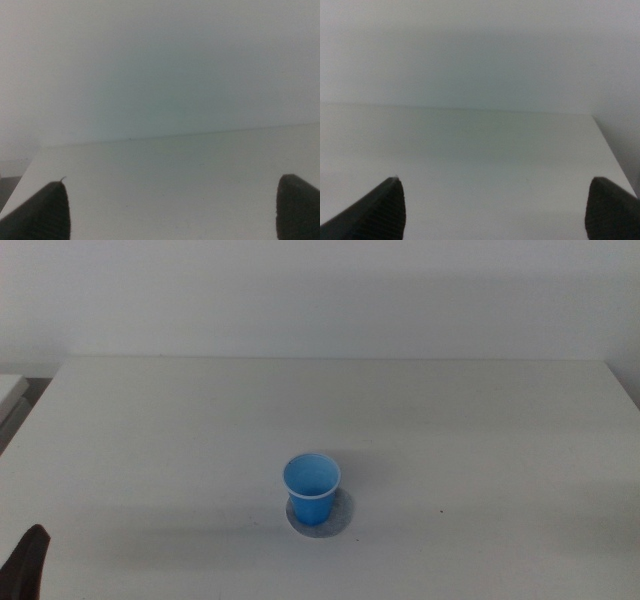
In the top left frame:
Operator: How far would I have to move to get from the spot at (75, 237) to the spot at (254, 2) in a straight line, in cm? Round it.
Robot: ~46 centimetres.
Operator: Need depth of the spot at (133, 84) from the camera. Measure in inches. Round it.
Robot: ~25 inches.
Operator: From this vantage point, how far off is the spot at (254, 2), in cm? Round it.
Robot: ~58 centimetres.
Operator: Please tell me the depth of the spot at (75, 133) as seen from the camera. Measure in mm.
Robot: ~663 millimetres.
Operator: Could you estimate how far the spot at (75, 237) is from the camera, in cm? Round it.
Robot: ~42 centimetres.
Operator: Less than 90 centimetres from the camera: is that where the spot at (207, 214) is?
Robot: Yes.
